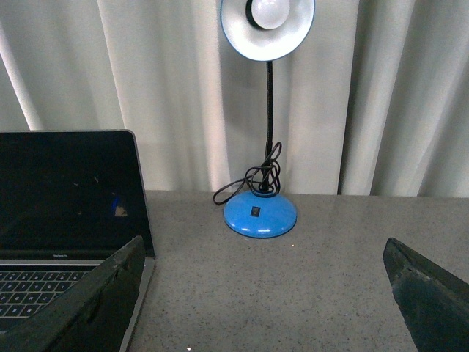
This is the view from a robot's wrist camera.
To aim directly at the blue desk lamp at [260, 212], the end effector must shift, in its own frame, down.
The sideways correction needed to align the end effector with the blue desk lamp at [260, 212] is 3.6 cm right.
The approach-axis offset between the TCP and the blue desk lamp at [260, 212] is 35.0 cm.
